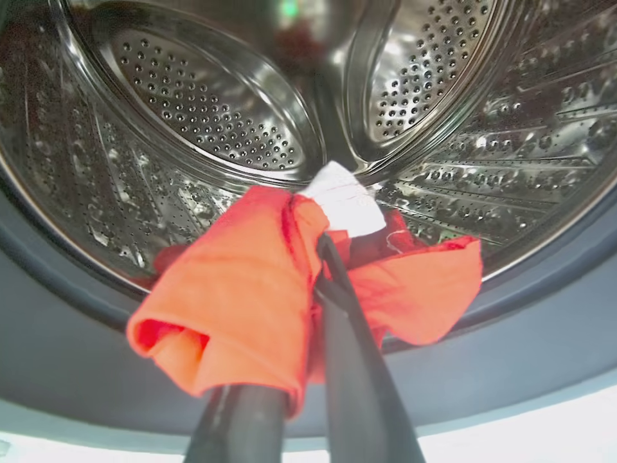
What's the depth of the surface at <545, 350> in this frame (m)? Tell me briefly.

The surface at <545, 350> sits about 0.201 m away.

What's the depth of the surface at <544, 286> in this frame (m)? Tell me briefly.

The surface at <544, 286> sits about 0.221 m away.

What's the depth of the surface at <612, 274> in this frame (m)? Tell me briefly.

The surface at <612, 274> sits about 0.184 m away.

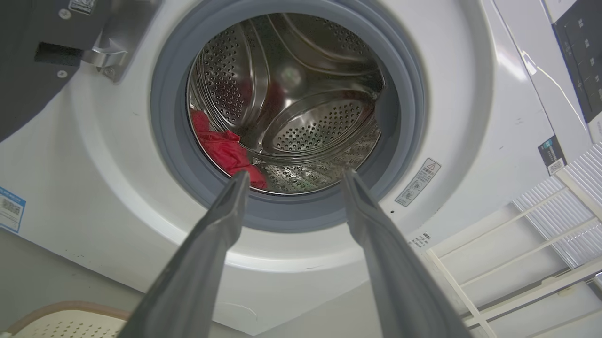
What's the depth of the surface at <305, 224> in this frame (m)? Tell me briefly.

The surface at <305, 224> sits about 0.381 m away.

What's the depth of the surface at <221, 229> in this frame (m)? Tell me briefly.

The surface at <221, 229> sits about 0.085 m away.

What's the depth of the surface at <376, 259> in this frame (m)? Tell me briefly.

The surface at <376, 259> sits about 0.069 m away.

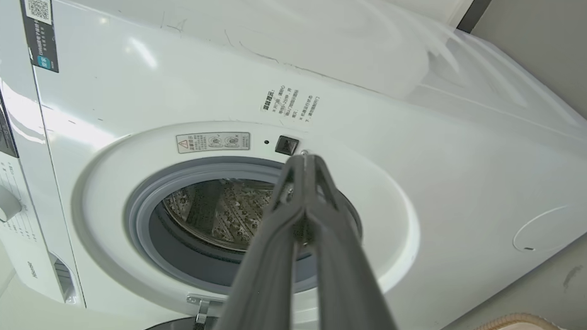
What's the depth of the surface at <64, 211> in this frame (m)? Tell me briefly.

The surface at <64, 211> sits about 0.402 m away.

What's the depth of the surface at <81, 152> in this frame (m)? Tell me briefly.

The surface at <81, 152> sits about 0.334 m away.

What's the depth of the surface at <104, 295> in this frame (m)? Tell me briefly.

The surface at <104, 295> sits about 0.568 m away.

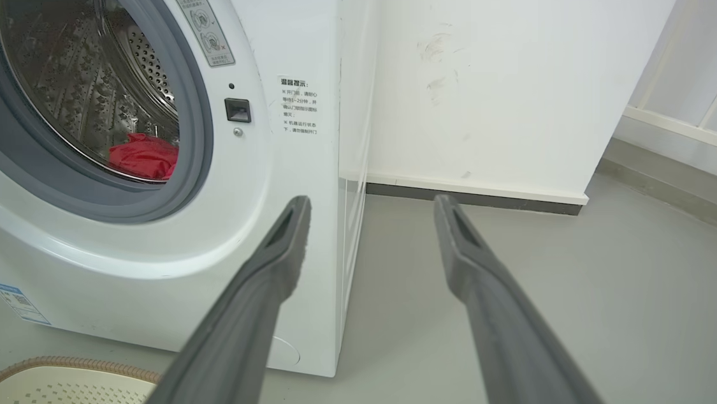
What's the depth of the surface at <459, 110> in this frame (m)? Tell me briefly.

The surface at <459, 110> sits about 0.835 m away.

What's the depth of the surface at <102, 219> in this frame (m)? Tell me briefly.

The surface at <102, 219> sits about 0.412 m away.

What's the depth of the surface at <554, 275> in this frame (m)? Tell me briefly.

The surface at <554, 275> sits about 0.770 m away.

